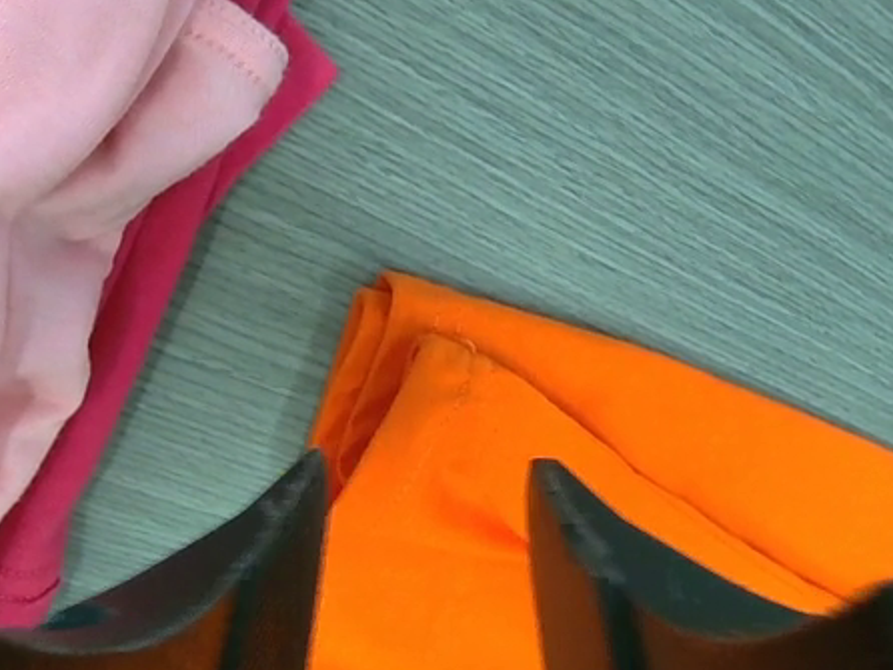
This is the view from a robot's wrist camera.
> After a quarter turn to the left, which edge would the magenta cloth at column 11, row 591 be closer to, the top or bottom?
bottom
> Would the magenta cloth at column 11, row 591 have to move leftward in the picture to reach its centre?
no
